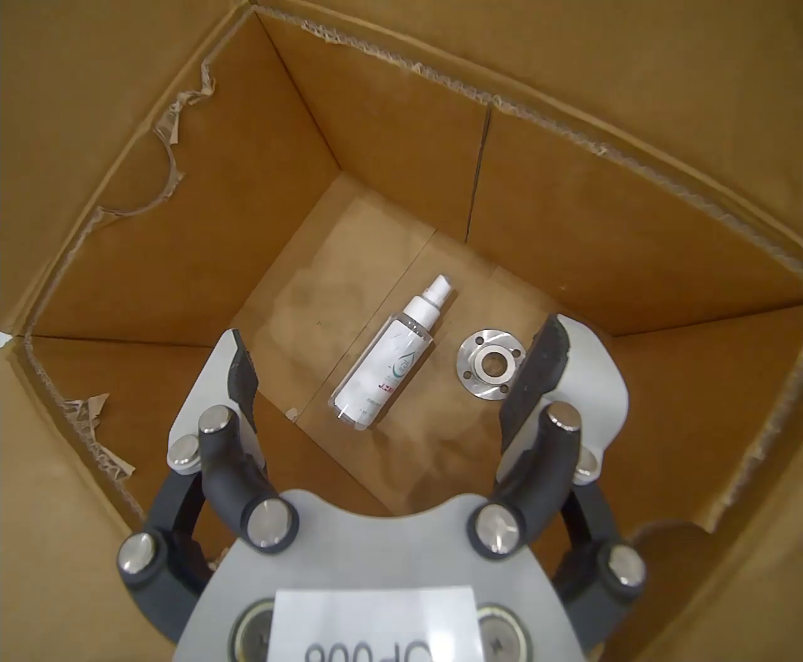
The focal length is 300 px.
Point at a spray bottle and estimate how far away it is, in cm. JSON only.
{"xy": [389, 366], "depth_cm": 23.0}
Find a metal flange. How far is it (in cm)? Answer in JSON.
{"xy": [491, 363], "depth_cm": 23.7}
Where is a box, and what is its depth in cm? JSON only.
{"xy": [565, 205], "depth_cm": 14.5}
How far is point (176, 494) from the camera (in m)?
0.076
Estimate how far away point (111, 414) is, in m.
0.156
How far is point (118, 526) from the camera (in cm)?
12.3
